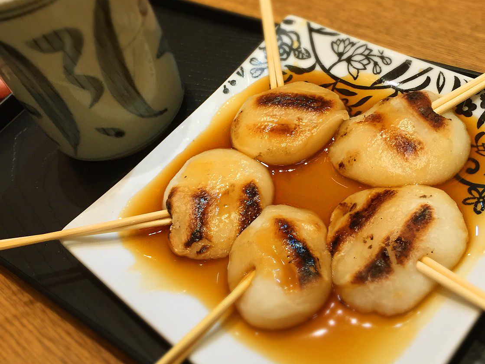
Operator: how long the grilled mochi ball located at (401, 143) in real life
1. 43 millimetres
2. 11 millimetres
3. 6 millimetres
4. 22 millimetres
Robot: 1
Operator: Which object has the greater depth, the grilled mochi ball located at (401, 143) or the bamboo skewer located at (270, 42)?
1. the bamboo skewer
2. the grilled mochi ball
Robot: 1
